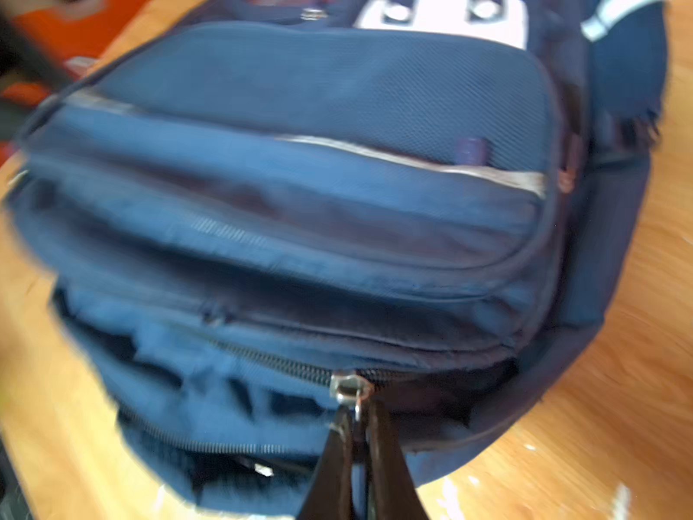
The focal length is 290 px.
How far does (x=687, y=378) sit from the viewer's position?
167 mm

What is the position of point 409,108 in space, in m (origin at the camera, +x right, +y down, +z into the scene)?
(0.028, -0.063, 0.126)

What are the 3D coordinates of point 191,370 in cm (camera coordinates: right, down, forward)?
(-6.8, 4.6, 13.4)

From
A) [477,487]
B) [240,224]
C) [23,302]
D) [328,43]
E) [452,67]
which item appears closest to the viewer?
[240,224]

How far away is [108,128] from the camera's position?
5.37 inches

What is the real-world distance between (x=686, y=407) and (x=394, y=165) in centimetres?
22.3

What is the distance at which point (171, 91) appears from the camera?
0.159m

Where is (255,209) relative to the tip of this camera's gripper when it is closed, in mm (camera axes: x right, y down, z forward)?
(-36, -64, 8)

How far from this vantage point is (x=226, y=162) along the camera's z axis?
0.118 m

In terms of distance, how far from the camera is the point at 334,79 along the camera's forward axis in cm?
14.4

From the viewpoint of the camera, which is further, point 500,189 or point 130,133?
point 130,133

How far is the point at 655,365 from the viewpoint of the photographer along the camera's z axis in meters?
0.172

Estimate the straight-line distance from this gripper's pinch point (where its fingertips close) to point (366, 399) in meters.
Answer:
0.014

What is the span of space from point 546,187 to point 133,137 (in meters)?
0.172

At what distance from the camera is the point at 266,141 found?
0.114 metres

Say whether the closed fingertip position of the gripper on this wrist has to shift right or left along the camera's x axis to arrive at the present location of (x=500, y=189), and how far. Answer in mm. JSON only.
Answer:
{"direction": "right", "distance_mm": 53}

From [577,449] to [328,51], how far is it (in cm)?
26.0

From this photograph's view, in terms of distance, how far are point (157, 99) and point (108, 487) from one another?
0.289m

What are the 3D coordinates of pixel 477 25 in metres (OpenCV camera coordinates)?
(0.083, -0.139, 0.176)

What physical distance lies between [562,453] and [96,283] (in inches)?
9.91

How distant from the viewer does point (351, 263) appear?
97 millimetres

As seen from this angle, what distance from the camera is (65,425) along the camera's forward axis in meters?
0.284

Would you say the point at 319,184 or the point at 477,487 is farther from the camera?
the point at 477,487

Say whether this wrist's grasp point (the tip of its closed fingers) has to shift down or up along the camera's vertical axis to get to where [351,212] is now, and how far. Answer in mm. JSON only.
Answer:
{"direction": "up", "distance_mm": 64}

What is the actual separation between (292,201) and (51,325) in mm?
372

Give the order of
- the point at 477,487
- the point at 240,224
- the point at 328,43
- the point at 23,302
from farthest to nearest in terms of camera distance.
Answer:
the point at 23,302 > the point at 477,487 > the point at 328,43 > the point at 240,224

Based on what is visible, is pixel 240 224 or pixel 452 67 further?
pixel 452 67
